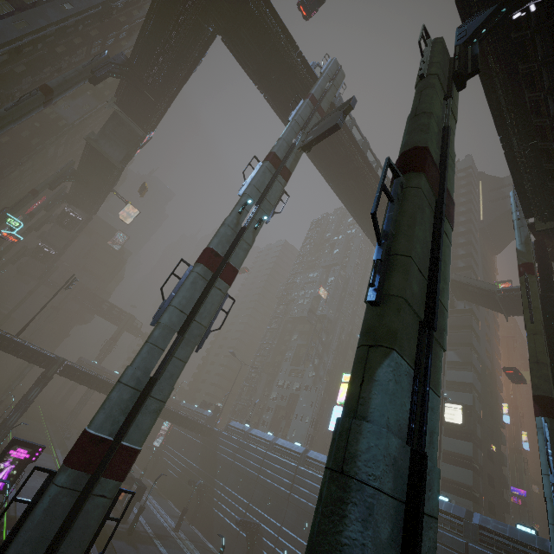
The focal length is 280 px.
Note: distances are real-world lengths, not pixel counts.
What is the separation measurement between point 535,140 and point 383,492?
18.8 m

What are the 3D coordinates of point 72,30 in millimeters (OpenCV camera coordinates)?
(-23673, -28478, 32031)

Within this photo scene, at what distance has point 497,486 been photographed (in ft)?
124

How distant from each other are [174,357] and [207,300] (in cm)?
299

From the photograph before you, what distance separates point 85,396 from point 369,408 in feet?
268

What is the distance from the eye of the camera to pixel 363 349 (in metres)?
4.39

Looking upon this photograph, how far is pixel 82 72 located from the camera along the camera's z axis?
91.0 feet

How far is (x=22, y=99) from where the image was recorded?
23812mm

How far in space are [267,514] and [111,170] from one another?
174 ft

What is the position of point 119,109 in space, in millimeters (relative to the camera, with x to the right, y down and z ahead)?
(-21890, -23337, 38594)

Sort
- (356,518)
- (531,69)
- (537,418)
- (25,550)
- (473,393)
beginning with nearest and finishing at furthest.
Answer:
(356,518) → (25,550) → (531,69) → (537,418) → (473,393)

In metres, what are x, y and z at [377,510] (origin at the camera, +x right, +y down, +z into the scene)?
(1.15, 2.65, 3.15)

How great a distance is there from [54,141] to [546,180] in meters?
68.1

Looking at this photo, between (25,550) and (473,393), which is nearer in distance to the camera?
(25,550)

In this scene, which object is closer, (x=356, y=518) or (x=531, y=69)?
(x=356, y=518)

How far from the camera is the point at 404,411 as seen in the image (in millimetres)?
4043

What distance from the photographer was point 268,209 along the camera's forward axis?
1772cm

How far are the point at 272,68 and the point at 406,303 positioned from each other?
30362 mm

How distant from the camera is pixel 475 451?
34.0 m

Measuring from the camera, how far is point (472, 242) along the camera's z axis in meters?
51.8

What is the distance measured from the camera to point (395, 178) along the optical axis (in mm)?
6277

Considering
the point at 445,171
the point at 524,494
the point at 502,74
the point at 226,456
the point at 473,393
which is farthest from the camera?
the point at 524,494

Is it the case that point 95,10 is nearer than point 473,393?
Yes
